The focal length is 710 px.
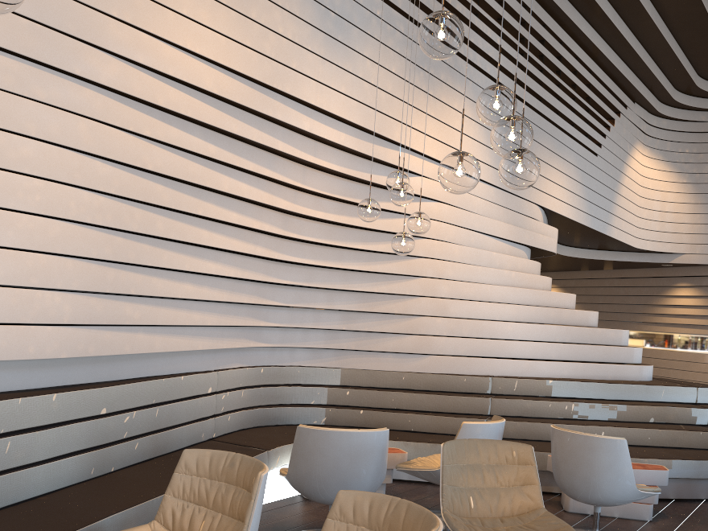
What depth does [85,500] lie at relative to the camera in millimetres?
3521

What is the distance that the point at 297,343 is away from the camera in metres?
6.29

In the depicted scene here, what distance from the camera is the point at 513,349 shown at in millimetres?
6952

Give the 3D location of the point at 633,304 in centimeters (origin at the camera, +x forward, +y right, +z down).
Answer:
(1515, 596, 84)

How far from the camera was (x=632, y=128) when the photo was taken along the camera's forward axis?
12.0 meters

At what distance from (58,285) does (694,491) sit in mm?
5366

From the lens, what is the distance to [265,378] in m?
6.11

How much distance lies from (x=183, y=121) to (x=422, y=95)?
271 cm

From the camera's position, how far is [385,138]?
19.8 ft

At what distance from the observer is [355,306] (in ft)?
21.0

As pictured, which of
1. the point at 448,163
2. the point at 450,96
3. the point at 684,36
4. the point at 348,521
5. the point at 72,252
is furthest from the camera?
the point at 684,36

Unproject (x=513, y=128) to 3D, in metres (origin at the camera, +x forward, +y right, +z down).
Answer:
(2.81, 0.62, -0.53)

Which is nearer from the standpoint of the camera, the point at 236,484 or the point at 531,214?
the point at 236,484

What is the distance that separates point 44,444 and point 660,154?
1204 cm

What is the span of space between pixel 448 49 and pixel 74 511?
2.69m

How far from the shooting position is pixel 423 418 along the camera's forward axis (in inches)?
249

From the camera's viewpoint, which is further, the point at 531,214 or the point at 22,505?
the point at 531,214

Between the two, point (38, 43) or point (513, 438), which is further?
point (513, 438)

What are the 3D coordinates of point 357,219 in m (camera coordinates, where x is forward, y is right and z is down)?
(6.10, 0.03, -0.39)

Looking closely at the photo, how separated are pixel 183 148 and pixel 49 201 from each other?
1.02 meters

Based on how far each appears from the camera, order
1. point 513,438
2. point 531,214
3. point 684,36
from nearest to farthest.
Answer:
point 513,438 → point 531,214 → point 684,36

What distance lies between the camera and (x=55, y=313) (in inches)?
143

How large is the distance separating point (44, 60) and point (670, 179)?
11843 mm
